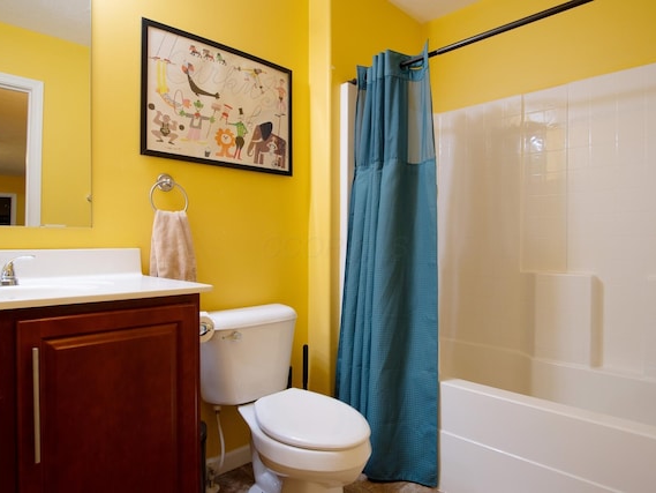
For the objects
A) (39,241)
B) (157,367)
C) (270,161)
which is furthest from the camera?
(270,161)

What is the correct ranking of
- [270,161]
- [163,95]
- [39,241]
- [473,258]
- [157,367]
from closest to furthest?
[157,367]
[39,241]
[163,95]
[270,161]
[473,258]

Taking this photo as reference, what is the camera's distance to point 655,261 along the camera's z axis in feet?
5.92

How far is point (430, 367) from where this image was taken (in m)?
1.66

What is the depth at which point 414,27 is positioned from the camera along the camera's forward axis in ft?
8.60

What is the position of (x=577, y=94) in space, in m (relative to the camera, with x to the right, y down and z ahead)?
(1.29, -0.79, 2.03)

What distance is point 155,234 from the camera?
1.52 m

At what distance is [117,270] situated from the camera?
1.46 m

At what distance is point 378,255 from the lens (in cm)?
174

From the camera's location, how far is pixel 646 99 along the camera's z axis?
5.99 ft

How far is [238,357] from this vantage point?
60.1 inches

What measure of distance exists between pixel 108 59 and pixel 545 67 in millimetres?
2162

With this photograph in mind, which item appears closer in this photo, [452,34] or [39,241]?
[39,241]

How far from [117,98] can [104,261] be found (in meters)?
0.61

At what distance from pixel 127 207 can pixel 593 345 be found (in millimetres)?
2194

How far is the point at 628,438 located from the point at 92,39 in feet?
7.33

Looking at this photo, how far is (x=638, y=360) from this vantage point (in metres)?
1.82

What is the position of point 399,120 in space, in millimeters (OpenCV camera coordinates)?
(317, -556, 1744)

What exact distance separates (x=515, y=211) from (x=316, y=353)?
136 centimetres

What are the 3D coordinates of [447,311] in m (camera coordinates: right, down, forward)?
(0.75, 0.40, 2.44)

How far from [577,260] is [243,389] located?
69.2 inches

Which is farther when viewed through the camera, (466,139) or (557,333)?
(466,139)

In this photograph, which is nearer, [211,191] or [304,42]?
[211,191]
